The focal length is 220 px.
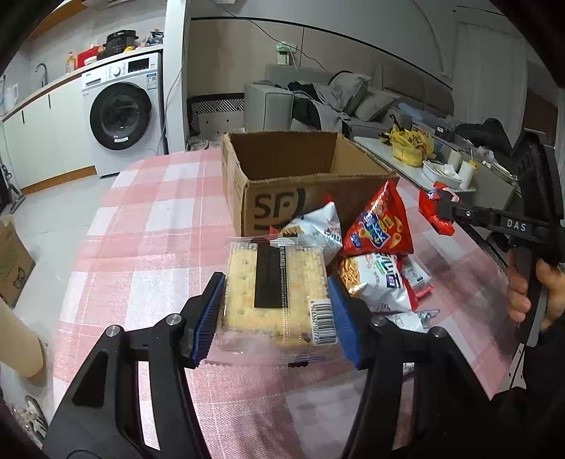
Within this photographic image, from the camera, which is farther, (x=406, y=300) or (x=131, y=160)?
(x=131, y=160)

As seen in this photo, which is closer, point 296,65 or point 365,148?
point 365,148

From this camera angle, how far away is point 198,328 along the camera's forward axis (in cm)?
7.2

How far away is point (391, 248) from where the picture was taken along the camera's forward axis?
247mm

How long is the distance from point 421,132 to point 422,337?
161.4 cm

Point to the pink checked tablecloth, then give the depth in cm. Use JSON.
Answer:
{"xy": [148, 254], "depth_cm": 29.6}

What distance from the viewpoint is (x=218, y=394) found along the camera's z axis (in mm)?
161

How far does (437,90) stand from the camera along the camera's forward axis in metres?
2.53

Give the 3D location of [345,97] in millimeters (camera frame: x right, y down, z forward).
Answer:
(690, -1221, 1817)

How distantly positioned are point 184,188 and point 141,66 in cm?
182.7

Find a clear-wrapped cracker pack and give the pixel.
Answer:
[275,293]

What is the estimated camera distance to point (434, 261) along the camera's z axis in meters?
0.34

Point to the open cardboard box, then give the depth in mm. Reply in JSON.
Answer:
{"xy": [303, 184], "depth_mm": 255}

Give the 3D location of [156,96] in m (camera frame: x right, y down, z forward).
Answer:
(-1.075, -1.123, 1.502)

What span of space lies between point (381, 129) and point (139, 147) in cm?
235.8

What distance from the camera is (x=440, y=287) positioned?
0.938ft

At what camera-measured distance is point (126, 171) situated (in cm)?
51.6

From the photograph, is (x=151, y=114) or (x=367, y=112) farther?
(x=367, y=112)

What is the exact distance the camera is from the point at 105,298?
0.22 metres

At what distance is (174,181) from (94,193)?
1.78 meters
